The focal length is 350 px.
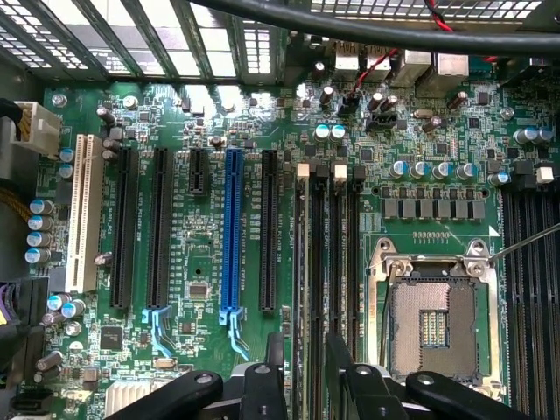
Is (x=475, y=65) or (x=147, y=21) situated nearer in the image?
(x=147, y=21)

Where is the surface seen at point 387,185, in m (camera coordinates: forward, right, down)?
(0.205, 0.064, -0.017)

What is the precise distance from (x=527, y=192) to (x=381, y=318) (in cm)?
11.3

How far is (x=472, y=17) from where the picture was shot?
0.570 feet

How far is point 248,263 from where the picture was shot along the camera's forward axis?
0.652ft

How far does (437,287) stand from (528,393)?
0.256 ft

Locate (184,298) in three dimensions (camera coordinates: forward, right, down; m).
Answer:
(0.196, -0.054, 0.048)

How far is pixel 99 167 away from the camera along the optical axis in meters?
0.194

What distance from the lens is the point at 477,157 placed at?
0.682 ft

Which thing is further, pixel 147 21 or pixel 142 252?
pixel 142 252

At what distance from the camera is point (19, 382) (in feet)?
0.615

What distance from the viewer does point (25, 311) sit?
0.580ft

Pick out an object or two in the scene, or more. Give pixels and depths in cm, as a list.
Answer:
- empty CPU socket [435,320]: 19.7 cm

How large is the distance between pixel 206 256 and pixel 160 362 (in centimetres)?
6.4

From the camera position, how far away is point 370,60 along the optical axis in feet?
0.649

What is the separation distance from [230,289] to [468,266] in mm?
137

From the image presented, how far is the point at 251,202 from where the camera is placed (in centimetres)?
20.2
